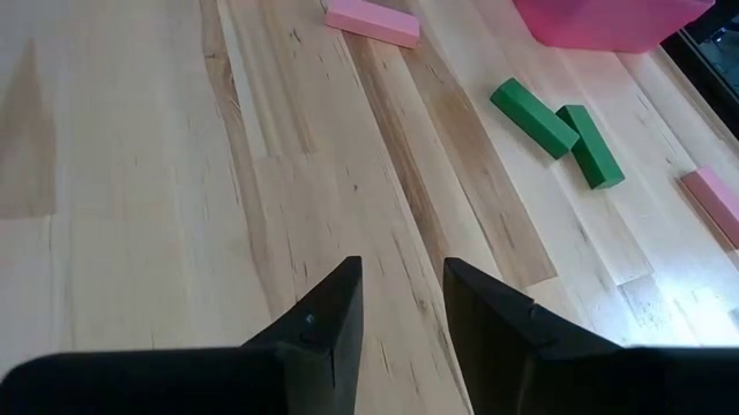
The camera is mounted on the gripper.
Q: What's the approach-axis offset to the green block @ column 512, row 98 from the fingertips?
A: About 21.3 cm.
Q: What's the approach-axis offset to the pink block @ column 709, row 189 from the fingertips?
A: About 21.4 cm.
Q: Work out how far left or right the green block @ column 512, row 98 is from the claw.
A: Right 9.5 cm.
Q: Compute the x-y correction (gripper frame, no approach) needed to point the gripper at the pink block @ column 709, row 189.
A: Right 27.7 cm, then down 4.4 cm.
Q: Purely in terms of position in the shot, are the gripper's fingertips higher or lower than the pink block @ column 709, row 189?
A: Lower.
